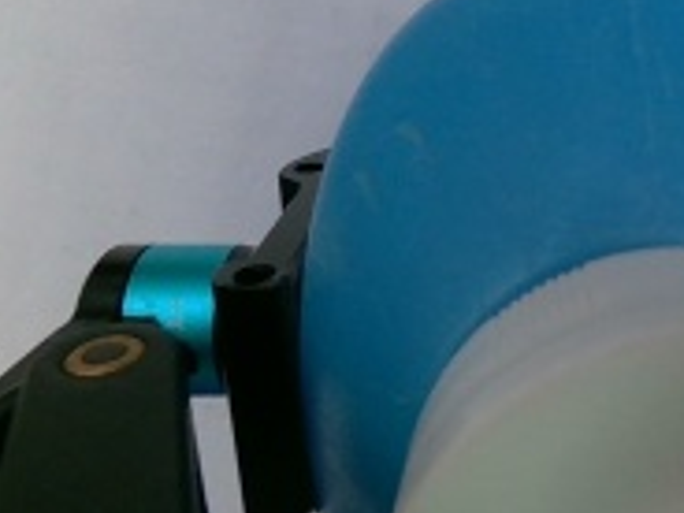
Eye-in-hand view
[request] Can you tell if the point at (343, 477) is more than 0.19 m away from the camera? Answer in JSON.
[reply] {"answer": false}
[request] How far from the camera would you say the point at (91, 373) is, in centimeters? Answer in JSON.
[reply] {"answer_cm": 8.8}
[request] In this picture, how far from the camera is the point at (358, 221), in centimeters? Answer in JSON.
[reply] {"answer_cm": 9.3}
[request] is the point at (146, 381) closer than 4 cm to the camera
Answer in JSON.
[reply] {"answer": false}
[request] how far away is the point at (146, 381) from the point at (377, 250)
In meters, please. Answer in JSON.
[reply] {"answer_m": 0.026}
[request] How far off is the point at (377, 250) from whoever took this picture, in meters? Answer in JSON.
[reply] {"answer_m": 0.091}
